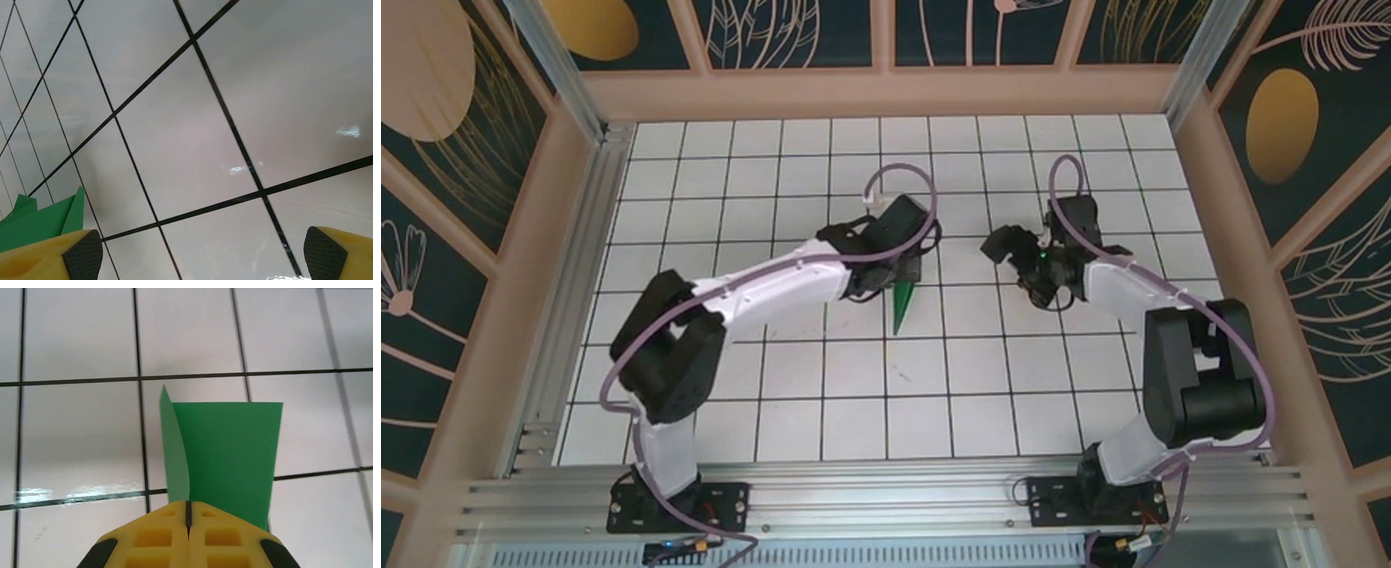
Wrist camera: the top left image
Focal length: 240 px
**Find the left/right offset of the paper plane at column 43, row 219 relative to the tips of the gripper. In cm, please.**
Probably 12.5cm left.

**How deep is the paper plane at column 43, row 219 relative to the fingertips, in the gripper's pointing direction, in cm?**
Close to 7.9cm.

